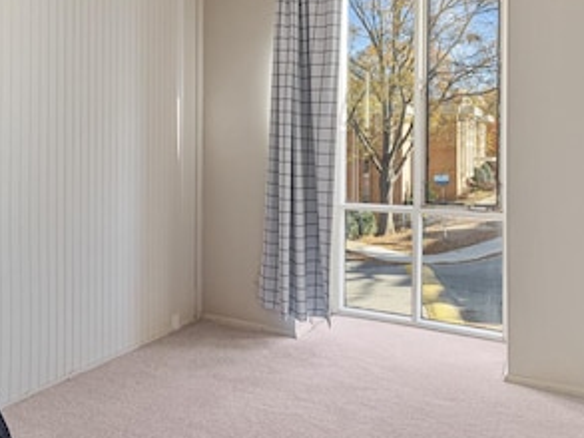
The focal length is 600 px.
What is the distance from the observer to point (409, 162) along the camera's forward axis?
4.00 metres

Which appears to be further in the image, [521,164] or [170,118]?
[170,118]

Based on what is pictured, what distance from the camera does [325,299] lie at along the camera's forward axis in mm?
3735

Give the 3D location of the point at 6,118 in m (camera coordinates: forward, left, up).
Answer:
(2.52, 1.29, 0.46)

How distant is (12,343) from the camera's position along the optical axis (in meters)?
2.65

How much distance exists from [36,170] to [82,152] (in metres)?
0.32

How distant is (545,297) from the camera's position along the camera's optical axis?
3135 millimetres

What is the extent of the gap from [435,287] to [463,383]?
0.95m

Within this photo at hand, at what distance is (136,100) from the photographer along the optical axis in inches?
132

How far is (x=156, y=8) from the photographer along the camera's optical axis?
345 cm

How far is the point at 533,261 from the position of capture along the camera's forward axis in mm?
3126

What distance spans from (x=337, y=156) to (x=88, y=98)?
1.65 m

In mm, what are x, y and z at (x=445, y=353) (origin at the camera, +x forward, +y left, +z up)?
(3667, -855, -753)

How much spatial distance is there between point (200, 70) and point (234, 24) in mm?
378

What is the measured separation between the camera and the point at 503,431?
107 inches

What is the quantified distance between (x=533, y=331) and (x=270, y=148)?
67.3 inches

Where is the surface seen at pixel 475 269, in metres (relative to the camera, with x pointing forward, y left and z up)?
(3.98, -1.12, -0.30)

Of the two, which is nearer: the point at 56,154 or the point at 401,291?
the point at 56,154

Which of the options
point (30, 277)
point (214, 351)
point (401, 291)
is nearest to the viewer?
point (30, 277)

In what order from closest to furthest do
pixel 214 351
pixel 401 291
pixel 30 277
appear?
pixel 30 277
pixel 214 351
pixel 401 291

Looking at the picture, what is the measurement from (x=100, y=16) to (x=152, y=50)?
0.48 m

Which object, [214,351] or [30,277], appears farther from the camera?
[214,351]

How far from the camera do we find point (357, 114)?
411 centimetres
